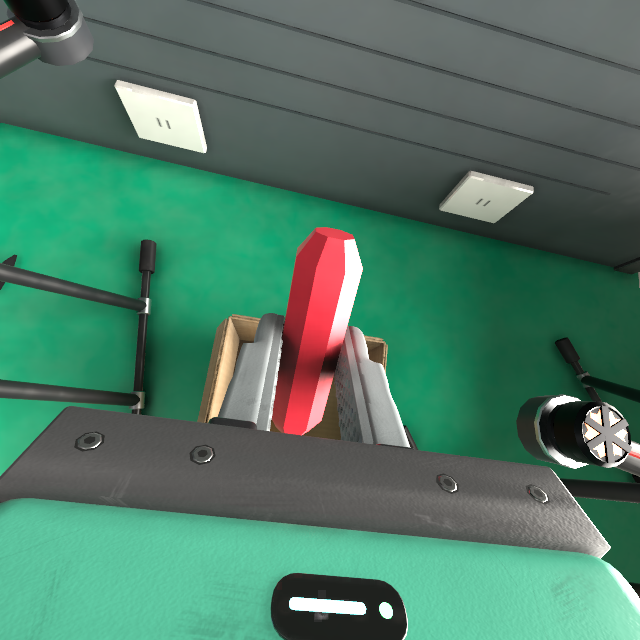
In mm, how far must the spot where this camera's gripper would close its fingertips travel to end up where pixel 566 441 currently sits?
173

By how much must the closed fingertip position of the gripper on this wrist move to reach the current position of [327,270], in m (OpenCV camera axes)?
(0.008, -0.027, -0.039)

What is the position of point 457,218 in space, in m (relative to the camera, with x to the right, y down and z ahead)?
(0.239, -0.177, 0.604)

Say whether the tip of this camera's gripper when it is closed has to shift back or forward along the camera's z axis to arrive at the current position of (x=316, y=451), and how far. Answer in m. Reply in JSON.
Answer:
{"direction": "back", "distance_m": 0.091}

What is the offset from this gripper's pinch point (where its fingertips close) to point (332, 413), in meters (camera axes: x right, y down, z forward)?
(0.024, 0.133, 0.360)

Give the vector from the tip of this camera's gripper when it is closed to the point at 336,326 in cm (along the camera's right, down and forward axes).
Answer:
(1.2, -0.6, -2.5)

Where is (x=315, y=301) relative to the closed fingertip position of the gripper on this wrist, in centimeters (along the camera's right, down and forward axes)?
(0.3, -1.6, -3.3)

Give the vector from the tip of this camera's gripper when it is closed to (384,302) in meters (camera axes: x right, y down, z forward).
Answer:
(0.114, -0.038, 0.420)

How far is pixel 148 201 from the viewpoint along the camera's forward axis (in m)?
0.563

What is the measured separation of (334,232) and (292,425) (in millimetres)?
89

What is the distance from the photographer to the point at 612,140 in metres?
0.407

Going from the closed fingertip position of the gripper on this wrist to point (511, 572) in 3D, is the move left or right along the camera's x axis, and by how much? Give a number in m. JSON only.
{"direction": "right", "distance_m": 0.037}

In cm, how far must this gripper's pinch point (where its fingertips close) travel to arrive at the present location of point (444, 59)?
35.4

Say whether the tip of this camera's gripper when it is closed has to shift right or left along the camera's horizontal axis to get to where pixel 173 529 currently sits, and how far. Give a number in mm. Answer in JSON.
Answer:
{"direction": "left", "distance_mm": 18}

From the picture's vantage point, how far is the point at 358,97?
408 millimetres

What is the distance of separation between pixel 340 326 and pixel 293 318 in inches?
0.76

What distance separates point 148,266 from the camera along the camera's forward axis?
0.519 metres

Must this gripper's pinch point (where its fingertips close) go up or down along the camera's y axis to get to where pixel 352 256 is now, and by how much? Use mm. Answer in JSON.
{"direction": "up", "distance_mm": 32}

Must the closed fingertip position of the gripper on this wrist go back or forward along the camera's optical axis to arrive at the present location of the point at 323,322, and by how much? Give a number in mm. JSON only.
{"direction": "back", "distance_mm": 29}
